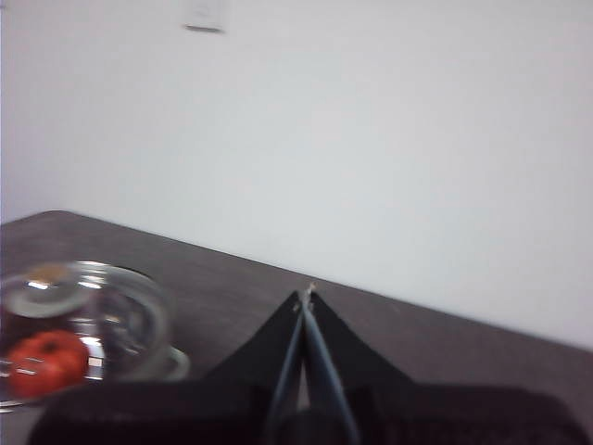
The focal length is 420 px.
So which is further, the spot at (19, 225) or the spot at (222, 64)? Answer in JSON. -> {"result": "spot at (19, 225)"}
How far does the spot at (357, 260) lie from the point of view of this shot? I need it in mm. A rough figure will do. Answer in JSON. -> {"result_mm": 849}
Compute the depth of the spot at (128, 186) in camera coordinates. I need it in mm. A rough figure will do. Answer in JSON. -> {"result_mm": 963}
I'm checking: the spot at (488, 345) further than 300 millimeters from the camera? Answer in JSON. -> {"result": true}
Quick one: depth of the spot at (62, 308)? I need it in mm. A rough figure will do. Answer in JSON. -> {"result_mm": 420}
How far does the camera sit from the spot at (148, 345)? I need it in mm. A rough figure will do. Answer in JSON. -> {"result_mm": 424}
